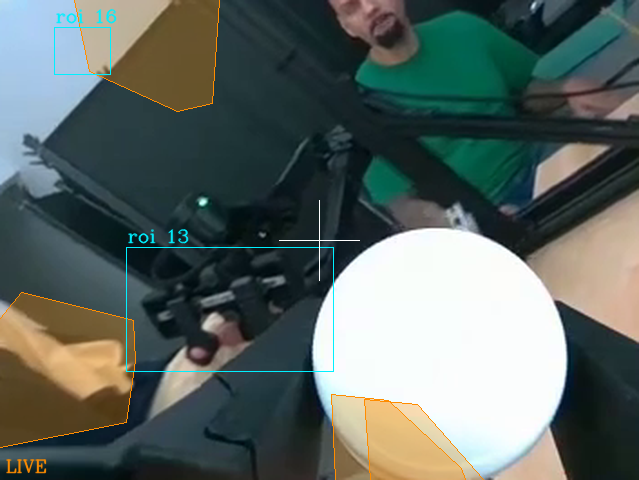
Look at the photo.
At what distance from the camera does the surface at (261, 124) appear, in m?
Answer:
2.48 metres
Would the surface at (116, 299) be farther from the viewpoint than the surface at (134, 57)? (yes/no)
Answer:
Yes
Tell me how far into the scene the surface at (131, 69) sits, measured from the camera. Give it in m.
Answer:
2.44 metres
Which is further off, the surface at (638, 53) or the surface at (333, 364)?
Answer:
The surface at (638, 53)
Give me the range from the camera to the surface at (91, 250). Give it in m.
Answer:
3.06 metres
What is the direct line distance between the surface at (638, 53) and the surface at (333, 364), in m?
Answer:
2.91 metres
